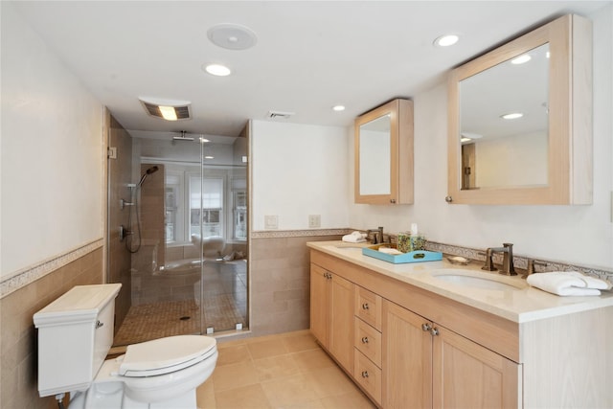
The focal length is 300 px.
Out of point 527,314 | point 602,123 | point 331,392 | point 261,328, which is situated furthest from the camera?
point 261,328

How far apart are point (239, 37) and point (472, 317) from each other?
161 centimetres

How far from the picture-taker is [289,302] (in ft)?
9.90

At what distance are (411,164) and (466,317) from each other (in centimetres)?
133

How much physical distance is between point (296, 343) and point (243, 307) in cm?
65

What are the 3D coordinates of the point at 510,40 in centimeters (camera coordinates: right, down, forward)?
(100, -80, 146)

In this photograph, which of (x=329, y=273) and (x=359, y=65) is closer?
(x=359, y=65)

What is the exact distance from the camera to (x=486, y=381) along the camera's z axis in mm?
1120

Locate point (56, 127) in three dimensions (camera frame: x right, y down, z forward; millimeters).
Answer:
(-1338, -411, 1600)

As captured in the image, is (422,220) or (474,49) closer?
(474,49)

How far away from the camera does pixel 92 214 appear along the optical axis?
2264mm

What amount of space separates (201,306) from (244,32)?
8.67 feet

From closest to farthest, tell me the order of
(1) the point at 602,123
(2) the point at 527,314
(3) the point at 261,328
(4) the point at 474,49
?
(2) the point at 527,314
(1) the point at 602,123
(4) the point at 474,49
(3) the point at 261,328

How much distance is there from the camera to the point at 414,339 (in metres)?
1.48

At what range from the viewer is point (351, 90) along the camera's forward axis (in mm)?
2148

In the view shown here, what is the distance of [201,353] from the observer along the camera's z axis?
1650 mm

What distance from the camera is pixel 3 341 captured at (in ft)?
3.84

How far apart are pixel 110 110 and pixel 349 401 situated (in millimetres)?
2944

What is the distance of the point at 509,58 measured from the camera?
1.44 meters

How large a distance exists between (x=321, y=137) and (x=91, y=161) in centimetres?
201

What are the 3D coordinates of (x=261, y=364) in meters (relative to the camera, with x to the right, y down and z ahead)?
(-0.37, 1.30, 2.43)

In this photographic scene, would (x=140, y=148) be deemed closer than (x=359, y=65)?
No

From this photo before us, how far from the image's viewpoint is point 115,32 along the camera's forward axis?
4.62 ft
